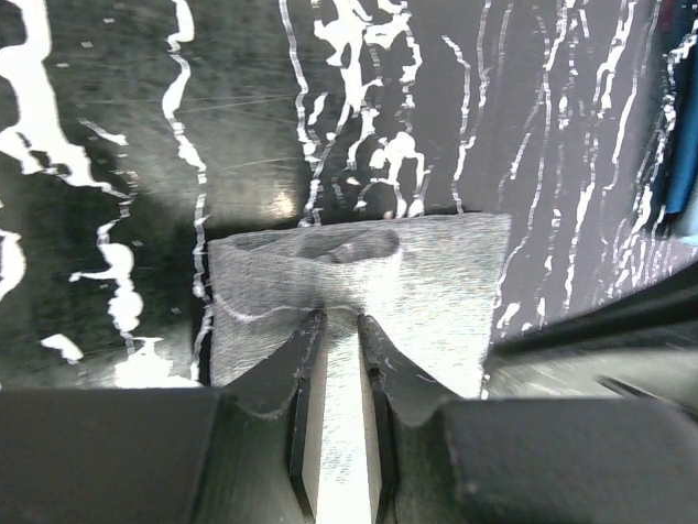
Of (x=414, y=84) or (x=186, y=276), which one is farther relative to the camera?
(x=414, y=84)

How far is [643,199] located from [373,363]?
0.387 meters

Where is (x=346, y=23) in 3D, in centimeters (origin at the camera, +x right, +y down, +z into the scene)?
(-0.1, -8.5, 15.4)

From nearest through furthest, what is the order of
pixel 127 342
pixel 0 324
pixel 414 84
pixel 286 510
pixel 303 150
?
1. pixel 286 510
2. pixel 0 324
3. pixel 127 342
4. pixel 303 150
5. pixel 414 84

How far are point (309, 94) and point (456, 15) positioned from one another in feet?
0.272

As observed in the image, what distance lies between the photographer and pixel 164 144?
12.8 centimetres

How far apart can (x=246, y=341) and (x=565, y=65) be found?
0.769ft

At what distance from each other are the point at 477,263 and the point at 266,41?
14.9 centimetres

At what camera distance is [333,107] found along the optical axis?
6.29 inches

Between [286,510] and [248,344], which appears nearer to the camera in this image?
[286,510]

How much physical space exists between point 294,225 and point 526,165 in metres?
0.157

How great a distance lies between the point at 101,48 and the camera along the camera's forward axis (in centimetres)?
11.2

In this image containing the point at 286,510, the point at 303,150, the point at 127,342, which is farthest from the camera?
the point at 303,150

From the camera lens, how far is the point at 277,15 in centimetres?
13.8

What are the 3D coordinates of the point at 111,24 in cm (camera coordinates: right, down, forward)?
(-6.2, -6.2, 11.2)

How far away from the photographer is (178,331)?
0.146 m

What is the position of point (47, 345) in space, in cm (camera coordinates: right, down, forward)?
(-8.7, 2.4, 12.2)

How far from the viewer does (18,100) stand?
0.105m

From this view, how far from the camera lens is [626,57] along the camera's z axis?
0.953ft

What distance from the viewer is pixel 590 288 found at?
0.357 metres

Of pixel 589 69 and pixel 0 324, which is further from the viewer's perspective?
pixel 589 69

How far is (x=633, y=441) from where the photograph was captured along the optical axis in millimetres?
32
